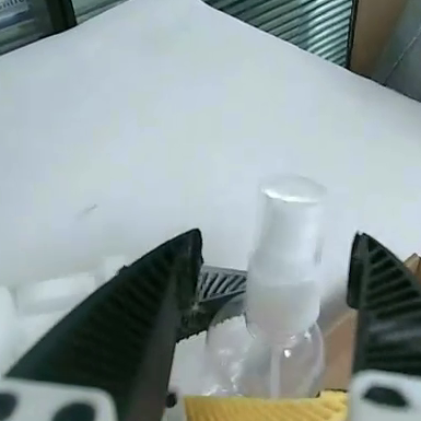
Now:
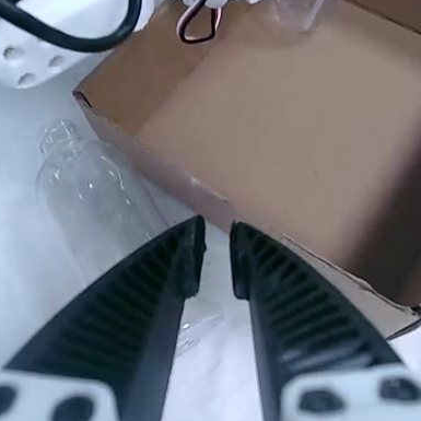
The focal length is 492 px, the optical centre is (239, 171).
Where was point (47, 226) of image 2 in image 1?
out of view
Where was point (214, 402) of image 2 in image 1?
out of view
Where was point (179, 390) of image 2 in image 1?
out of view
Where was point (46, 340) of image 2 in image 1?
on the gripper
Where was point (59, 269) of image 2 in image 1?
out of view
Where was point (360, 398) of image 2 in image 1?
on the gripper
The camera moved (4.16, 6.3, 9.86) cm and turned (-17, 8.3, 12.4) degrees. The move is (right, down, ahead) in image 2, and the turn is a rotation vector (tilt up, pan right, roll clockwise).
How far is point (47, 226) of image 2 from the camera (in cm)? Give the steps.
Same point in image 1: out of view, so can't triangulate
Depth ≈ 23.5 cm
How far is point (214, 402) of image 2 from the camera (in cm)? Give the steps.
Same point in image 1: out of view, so can't triangulate
Depth ≈ 19.4 cm
